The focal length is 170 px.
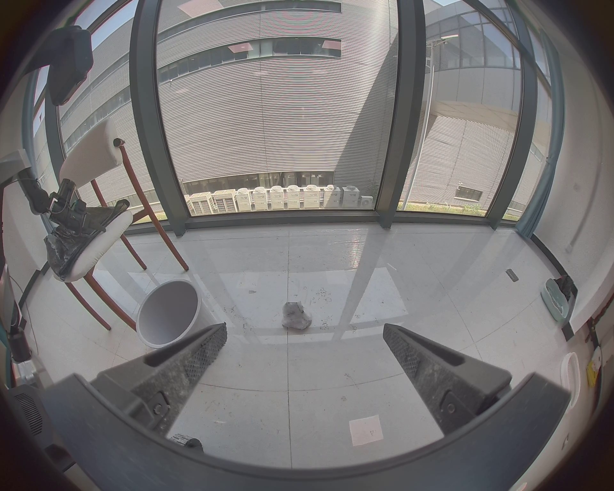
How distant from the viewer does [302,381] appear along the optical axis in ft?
1.46

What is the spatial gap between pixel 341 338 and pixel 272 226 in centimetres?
79.1

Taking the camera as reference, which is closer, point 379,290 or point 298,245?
point 379,290

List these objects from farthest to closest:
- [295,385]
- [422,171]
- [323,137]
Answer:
1. [422,171]
2. [323,137]
3. [295,385]

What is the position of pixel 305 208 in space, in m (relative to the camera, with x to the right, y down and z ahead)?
(-0.002, -0.263, 1.143)

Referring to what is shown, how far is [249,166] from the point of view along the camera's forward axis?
94.2 cm

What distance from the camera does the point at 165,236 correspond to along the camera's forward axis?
2.066 ft

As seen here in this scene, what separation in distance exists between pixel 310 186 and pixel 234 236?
23.30 inches

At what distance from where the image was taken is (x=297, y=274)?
0.79 meters

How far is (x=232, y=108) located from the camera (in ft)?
2.36

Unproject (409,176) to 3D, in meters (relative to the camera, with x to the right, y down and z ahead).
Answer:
(0.750, -0.502, 1.038)

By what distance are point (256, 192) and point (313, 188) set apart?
37.8 cm

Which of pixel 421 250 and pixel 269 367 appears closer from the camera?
pixel 269 367

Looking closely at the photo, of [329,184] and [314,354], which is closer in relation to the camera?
[314,354]

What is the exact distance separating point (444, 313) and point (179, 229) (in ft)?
5.32

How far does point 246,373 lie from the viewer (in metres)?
0.45

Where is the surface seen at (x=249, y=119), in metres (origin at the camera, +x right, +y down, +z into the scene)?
(-0.318, -0.711, 0.769)

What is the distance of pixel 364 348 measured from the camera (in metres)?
0.52

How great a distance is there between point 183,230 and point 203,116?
2.516 feet

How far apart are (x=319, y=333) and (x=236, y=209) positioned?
960 millimetres

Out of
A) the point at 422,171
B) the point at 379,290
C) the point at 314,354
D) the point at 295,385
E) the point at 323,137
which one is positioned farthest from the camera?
the point at 422,171

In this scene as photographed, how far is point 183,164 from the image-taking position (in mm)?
869

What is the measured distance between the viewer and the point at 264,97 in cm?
69.9
